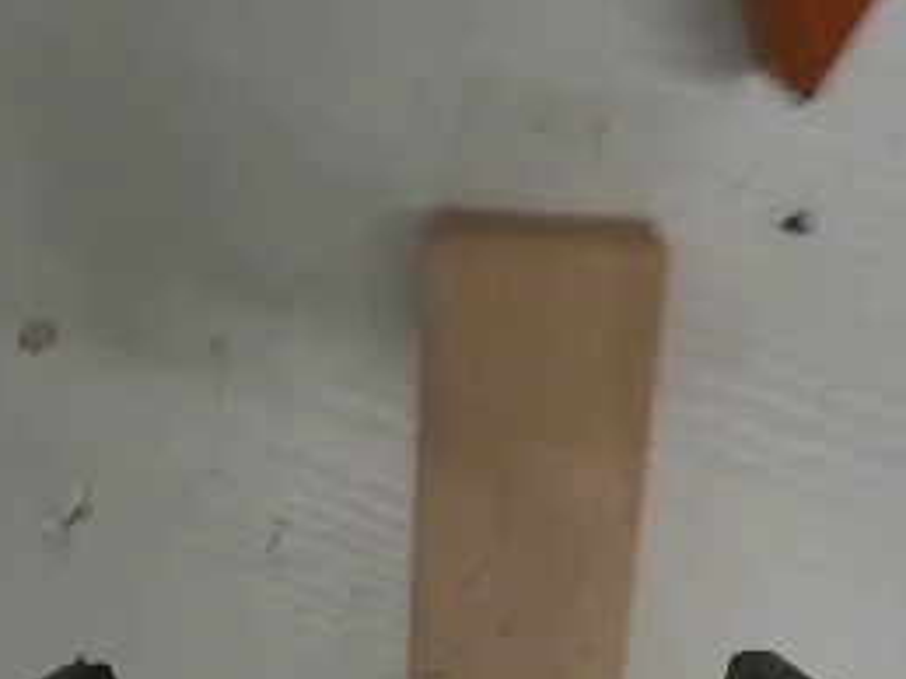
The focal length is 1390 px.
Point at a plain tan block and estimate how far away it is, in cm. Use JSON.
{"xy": [543, 306], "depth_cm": 17.1}
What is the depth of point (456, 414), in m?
0.175
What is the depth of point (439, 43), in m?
0.169
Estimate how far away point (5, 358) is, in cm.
18.7
